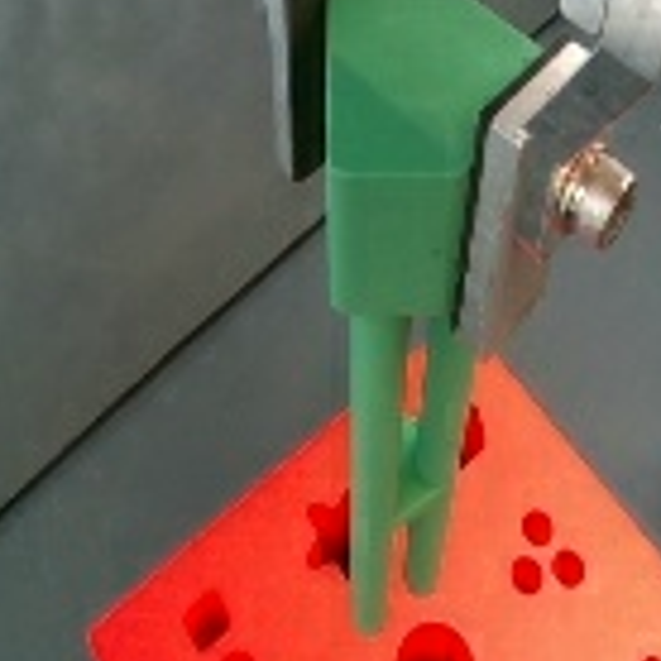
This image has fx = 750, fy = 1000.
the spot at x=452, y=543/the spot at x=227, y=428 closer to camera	the spot at x=452, y=543
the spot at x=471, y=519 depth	35.5 cm
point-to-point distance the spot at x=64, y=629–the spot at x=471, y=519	21.4 cm
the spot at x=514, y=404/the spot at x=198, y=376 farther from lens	the spot at x=198, y=376
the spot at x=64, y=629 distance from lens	38.8 cm
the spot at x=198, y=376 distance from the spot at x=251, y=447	5.3 cm
